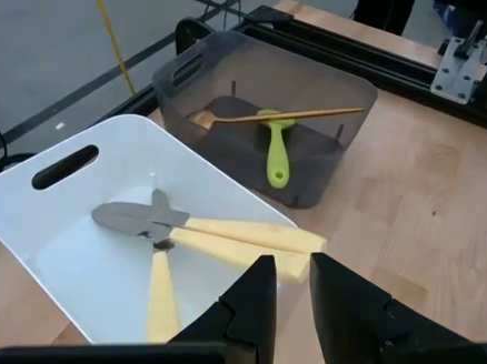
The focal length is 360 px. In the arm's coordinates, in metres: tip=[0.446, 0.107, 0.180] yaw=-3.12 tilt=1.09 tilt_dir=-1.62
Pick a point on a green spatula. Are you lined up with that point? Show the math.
Green spatula: pixel (277, 155)
Going straight down, the gripper lands: below the picture
Offset right in the picture ~ 0.021 m
Offset up in the picture ~ 0.175 m
Picture right, in the arm's axes = (cos(yaw), sin(yaw)) = (cos(-3.12), sin(-3.12)) = (-1.000, -0.022)
Picture up, in the arm's axes = (-sin(yaw), cos(yaw)) = (0.022, -1.000)
Move = offset right * picture right + offset up * picture up = 0.021 * (-1.000, -0.022) + 0.175 * (0.022, -1.000) = (-0.017, -0.175) m
Target = tip + move = (0.446, 0.107) + (-0.017, -0.175) = (0.429, -0.068) m
Distance to move = sqrt((-0.017)**2 + (-0.175)**2) = 0.176 m
Lined up (within 0.02 m)? 0.176 >= 0.02, so no
